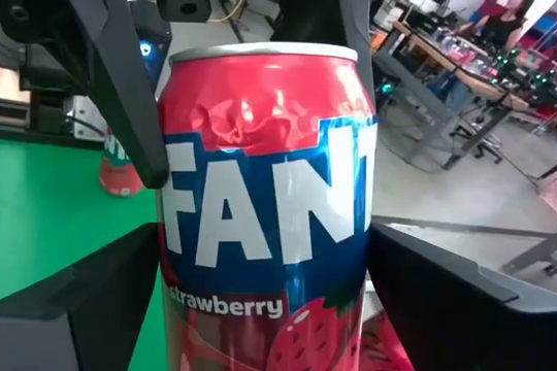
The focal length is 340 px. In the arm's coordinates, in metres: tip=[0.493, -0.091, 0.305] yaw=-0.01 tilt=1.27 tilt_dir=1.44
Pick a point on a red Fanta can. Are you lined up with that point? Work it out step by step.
Red Fanta can: pixel (267, 109)
Where the gripper would land if lowered straight down: (269, 240)
Offset right in the image ≈ -0.022 m
Offset up in the image ≈ -0.006 m, ignoring height (the point only appears above the landing spot because of the viewpoint)
Image right, in the arm's axes = (cos(yaw), sin(yaw)) = (cos(-0.01), sin(-0.01)) = (1.000, -0.010)
Image up, in the arm's axes = (-sin(yaw), cos(yaw)) = (0.010, 1.000)
Move = offset right * image right + offset up * image up = -0.022 * (1.000, -0.010) + (-0.006) * (0.010, 1.000) = (-0.022, -0.006) m
Target = tip + move = (0.493, -0.091) + (-0.022, -0.006) = (0.471, -0.097) m
Distance to move = sqrt((-0.022)^2 + (-0.006)^2) = 0.023 m
Lined up (within 0.02 m)? 0.023 >= 0.02, so no
